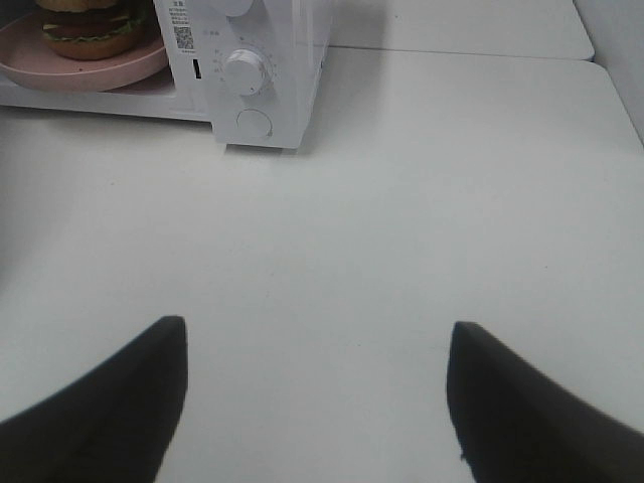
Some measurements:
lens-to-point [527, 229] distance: 0.459 metres
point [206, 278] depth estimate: 0.430 metres
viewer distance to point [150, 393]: 0.094 metres
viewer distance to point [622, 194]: 0.486 metres
